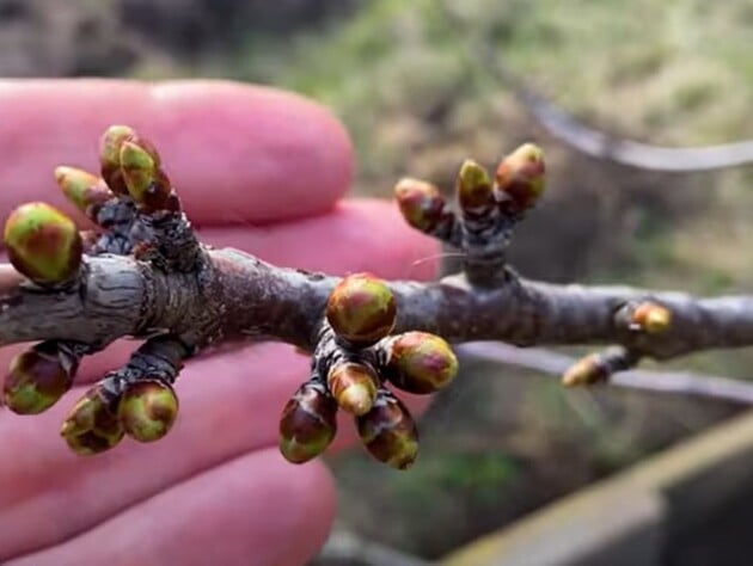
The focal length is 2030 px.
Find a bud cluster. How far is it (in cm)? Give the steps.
Pixel: (363, 376)
Edges: (306, 460), (392, 295)
Size in pixels = sqrt((392 - 306)^2 + (460 - 295)^2) = 186 px
Real size: about 2.1 cm
Depth = focal length * real size / size in pixels = 2030 * 2.1 / 186 = 22.9 cm
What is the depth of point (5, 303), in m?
0.219
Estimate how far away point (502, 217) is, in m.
0.295
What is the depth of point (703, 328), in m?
0.328
